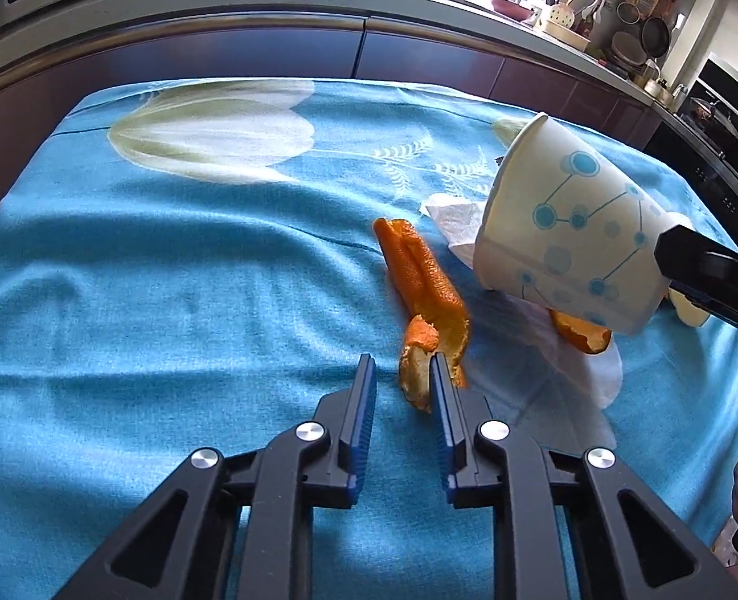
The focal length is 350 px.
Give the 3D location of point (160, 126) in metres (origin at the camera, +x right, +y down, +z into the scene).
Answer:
(-0.148, -0.115, 0.190)

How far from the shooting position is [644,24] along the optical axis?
0.945 meters

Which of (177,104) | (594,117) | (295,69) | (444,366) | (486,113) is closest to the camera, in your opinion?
(444,366)

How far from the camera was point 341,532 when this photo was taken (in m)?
0.094

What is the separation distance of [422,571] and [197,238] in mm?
157

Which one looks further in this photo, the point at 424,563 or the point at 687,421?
the point at 687,421

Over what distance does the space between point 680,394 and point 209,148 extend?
34.1 cm

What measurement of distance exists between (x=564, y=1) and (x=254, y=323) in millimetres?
1704

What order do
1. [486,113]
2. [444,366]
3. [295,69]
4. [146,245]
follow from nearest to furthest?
[444,366]
[146,245]
[486,113]
[295,69]

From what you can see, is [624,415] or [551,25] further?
[551,25]

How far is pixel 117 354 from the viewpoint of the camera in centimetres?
10.8

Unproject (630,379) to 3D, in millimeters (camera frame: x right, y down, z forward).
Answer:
(146, 48, 155)

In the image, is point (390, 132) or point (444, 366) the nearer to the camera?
point (444, 366)

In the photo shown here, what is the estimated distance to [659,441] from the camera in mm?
133

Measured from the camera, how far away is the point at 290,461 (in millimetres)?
68

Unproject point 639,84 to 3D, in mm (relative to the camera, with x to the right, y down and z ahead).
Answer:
(1383, -1106, 1145)

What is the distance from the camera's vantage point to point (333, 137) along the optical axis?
0.721 ft

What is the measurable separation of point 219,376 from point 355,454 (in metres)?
0.065

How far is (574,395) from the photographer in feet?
0.468

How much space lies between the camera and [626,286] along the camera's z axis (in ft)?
0.325

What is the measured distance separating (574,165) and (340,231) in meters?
0.110

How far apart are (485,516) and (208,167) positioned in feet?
0.694

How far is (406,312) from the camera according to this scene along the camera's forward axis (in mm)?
151
